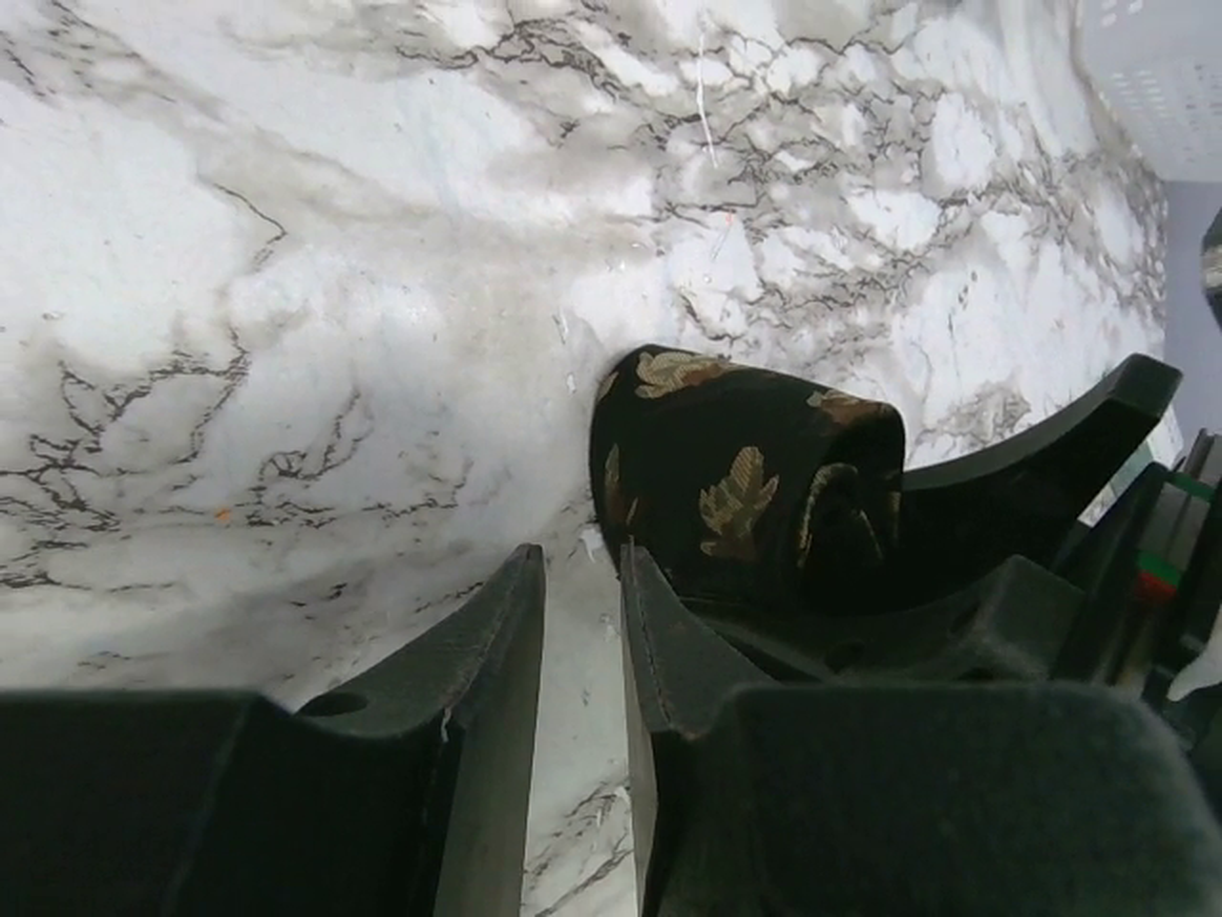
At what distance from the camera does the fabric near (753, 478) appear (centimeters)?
~17.3 cm.
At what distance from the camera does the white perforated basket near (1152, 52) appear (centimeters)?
~41.7 cm.
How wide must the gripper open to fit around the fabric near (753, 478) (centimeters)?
~5.8 cm.
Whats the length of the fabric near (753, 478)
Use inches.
~3.2 in.
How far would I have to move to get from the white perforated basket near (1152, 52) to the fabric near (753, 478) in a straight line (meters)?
~0.434 m.
